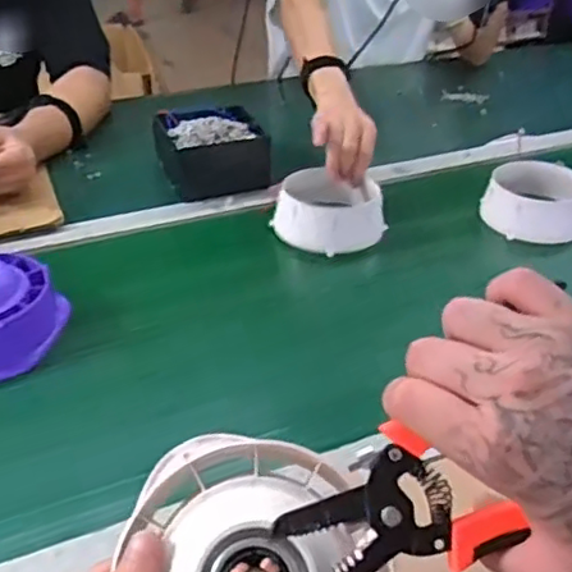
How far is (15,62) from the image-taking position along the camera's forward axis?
1.10 meters

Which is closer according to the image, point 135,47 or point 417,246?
point 417,246

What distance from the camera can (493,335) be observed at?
0.30 m

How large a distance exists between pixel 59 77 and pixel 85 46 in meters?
0.06

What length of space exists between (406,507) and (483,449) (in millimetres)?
53

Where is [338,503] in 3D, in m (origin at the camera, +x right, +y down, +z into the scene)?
(0.022, 0.092, 0.311)

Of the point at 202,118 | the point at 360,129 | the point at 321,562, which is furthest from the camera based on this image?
the point at 202,118

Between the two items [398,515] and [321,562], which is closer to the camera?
[398,515]

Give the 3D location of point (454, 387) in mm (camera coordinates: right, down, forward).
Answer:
(68, 41, 294)

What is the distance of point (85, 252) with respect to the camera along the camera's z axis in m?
0.82

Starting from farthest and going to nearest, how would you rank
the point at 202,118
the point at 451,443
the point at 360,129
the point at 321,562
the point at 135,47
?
the point at 135,47 → the point at 202,118 → the point at 360,129 → the point at 321,562 → the point at 451,443

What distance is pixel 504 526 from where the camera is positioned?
1.003 ft

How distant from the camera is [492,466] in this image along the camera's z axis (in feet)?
0.90

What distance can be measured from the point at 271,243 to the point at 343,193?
0.10m

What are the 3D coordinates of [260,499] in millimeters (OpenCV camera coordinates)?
(-12, 99, 342)

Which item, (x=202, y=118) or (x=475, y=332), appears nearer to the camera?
(x=475, y=332)

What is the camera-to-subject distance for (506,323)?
0.972 feet

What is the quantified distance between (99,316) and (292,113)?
1.921 feet

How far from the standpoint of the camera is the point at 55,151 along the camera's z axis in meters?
0.97

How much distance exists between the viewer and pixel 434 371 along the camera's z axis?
303 mm

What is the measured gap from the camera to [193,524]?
1.117 ft

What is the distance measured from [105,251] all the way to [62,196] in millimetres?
155
